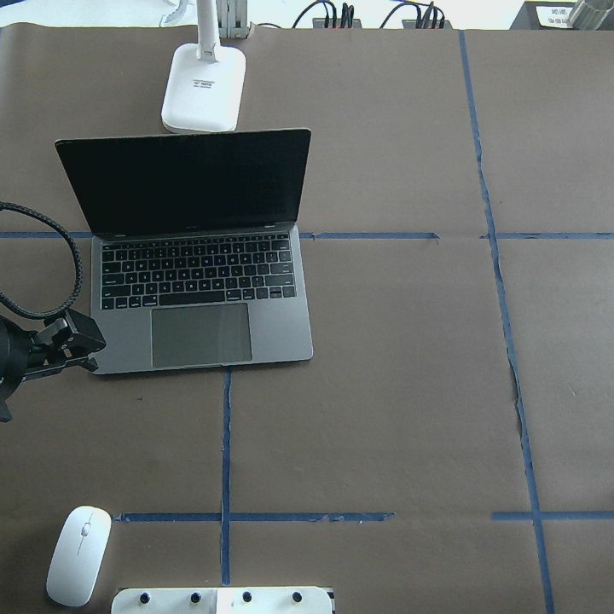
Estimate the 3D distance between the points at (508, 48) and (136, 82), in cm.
64.1
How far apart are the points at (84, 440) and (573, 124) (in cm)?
90.9
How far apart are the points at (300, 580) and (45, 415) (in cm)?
39.0
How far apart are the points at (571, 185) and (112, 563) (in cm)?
86.8
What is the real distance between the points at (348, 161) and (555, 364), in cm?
42.5
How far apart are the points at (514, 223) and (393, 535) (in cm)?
49.3
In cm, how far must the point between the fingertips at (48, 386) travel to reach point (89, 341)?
9.9
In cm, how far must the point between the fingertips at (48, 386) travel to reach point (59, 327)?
11.8
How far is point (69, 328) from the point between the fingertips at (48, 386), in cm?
12.0
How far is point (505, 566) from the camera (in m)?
0.738
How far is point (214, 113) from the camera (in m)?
0.944
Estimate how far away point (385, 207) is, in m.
0.922
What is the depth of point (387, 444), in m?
0.791
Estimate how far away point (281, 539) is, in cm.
74.4
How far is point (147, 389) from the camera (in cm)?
81.7
